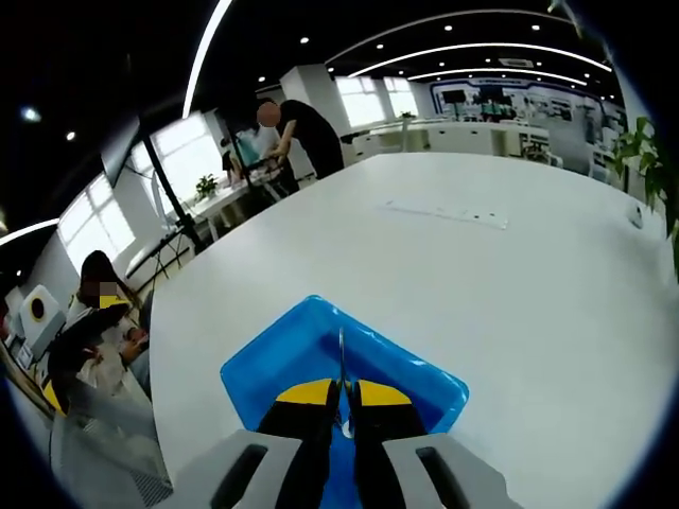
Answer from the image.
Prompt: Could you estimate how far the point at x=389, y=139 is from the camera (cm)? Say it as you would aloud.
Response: Two hundred forty-five centimetres.

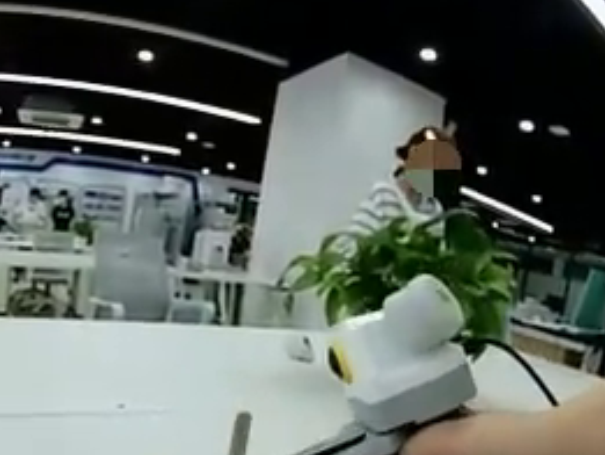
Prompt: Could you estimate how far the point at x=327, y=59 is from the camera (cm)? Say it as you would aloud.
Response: Three hundred seventy-three centimetres.

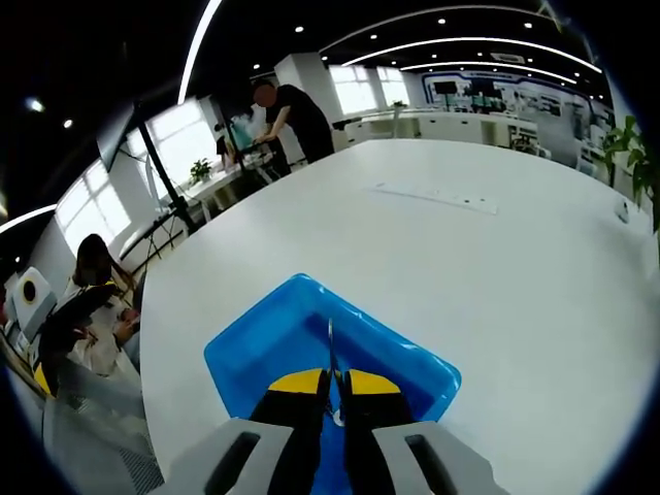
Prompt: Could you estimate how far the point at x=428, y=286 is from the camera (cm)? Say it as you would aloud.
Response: Twenty-two centimetres.

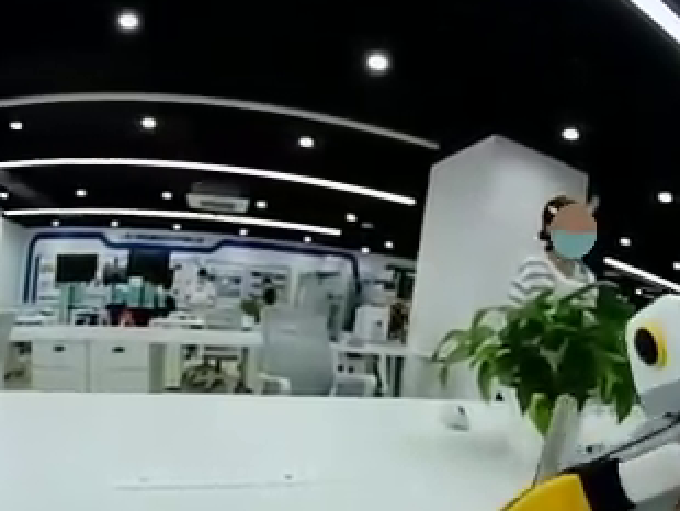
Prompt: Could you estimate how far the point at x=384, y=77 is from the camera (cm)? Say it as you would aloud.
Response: Three hundred twenty-four centimetres.

